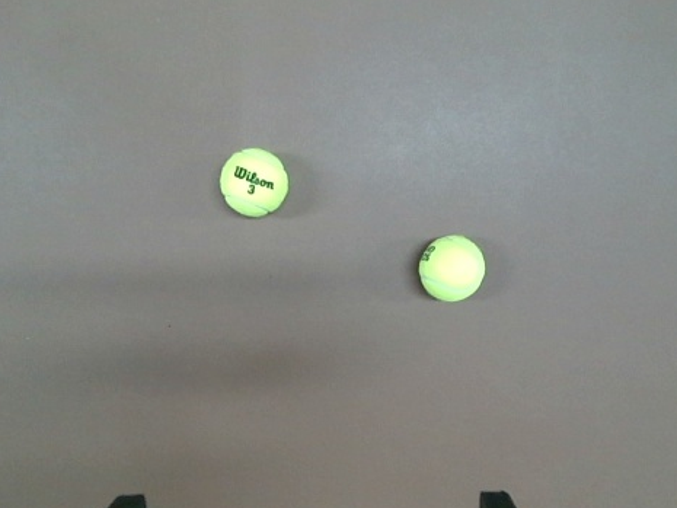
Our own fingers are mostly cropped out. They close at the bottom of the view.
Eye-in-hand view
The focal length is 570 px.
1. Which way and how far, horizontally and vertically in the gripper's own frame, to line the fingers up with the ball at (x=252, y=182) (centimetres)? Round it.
It's 8 cm to the left and 13 cm up in the gripper's frame.
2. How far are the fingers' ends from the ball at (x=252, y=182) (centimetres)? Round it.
My estimate: 43 cm.
